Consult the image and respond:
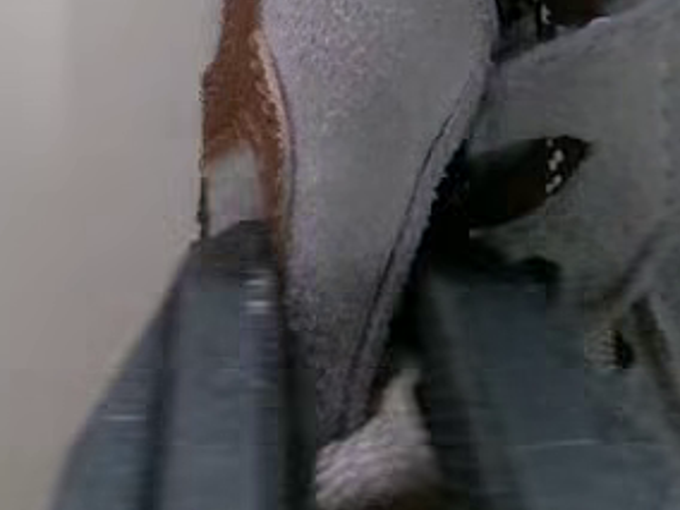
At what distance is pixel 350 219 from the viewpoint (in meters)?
0.082

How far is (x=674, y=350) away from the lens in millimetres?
94

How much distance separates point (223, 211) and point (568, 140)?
0.033m

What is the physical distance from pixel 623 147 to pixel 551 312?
0.64 inches

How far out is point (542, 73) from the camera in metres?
0.084

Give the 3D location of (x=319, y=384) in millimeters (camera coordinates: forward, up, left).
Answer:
(83, -11, 2)

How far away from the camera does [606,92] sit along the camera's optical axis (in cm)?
8.4

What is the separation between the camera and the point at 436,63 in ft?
0.263

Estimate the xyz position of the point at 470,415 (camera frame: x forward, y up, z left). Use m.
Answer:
(0.070, -0.011, -0.009)

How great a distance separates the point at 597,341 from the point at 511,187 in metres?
0.016

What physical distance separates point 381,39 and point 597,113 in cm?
2.0

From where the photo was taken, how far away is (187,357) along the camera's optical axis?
0.232 feet

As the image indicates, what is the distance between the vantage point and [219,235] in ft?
0.283

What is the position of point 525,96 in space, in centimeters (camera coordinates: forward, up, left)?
(8.5, 1.4, -1.6)

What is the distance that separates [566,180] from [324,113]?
0.023m

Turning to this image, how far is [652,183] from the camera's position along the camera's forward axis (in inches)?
3.43

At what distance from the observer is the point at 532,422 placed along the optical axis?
0.228ft
